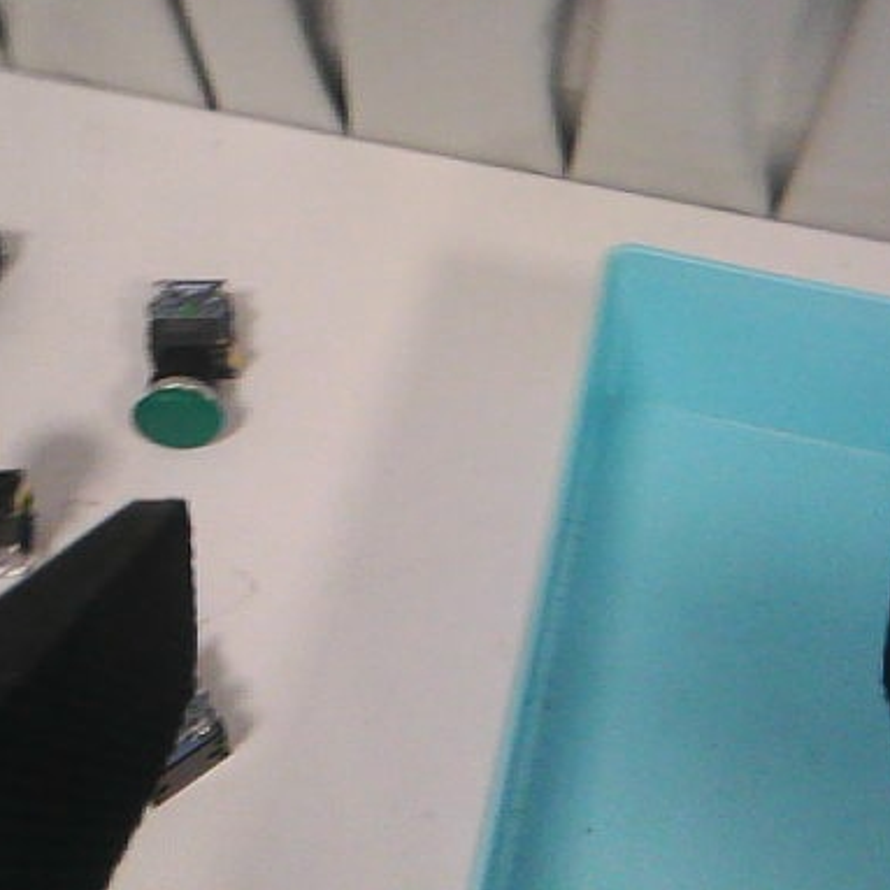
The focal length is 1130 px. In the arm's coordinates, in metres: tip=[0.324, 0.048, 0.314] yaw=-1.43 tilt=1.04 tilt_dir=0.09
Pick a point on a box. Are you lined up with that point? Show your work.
Box: at (702, 740)
Going straight down, the gripper lands: below the image
Gap right in the image ≈ 0.078 m
Gap up in the image ≈ 0.101 m
Image right, in the arm's axes = (cos(yaw), sin(yaw)) = (cos(-1.43), sin(-1.43)) = (0.140, -0.990)
Image up, in the arm's axes = (-sin(yaw), cos(yaw)) = (0.990, 0.140)
Move = gap right × image right + gap up × image up = 0.078 × (0.140, -0.990) + 0.101 × (0.990, 0.140) = (0.111, -0.063) m
New position = tip + move = (0.324, 0.048) + (0.111, -0.063) = (0.435, -0.015) m
Length of the move = √(0.111² + (-0.063)²) = 0.128 m
Lined up (within 0.02 m)? 0.128 ≥ 0.02, so no
